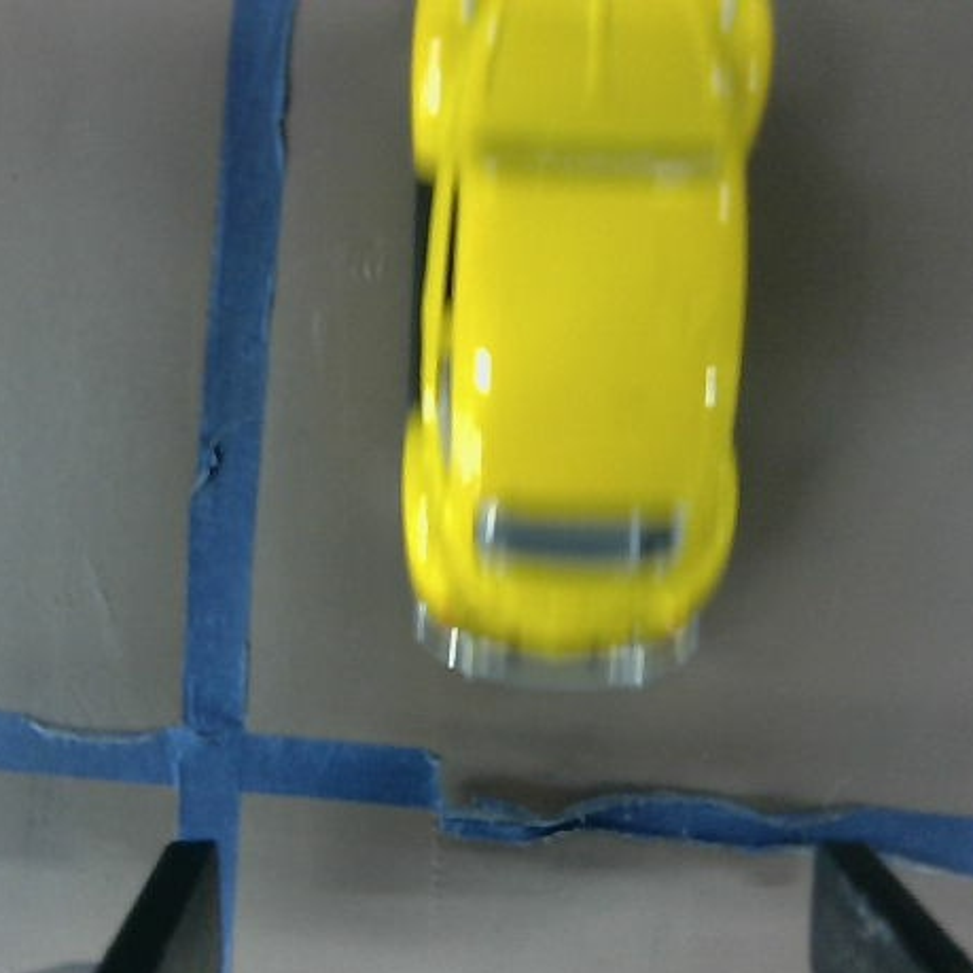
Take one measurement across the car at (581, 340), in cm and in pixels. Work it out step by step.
Physical size ≈ 4.3 cm
Opposite edges: (417, 336), (741, 344)
Size in pixels = √((741 − 417)² + (344 − 336)²) = 324 px
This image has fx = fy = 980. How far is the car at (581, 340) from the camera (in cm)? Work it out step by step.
Distance from the camera = focal length × physical size ÷ size in pixels = 980 × 4.3 ÷ 324 = 13.0 cm
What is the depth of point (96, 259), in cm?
15.7
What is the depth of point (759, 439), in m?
0.16
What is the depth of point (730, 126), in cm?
12.2
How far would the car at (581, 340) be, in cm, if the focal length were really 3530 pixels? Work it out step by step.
Distance from the camera = focal length × physical size ÷ size in pixels = 3530 × 4.3 ÷ 324 = 46.8 cm
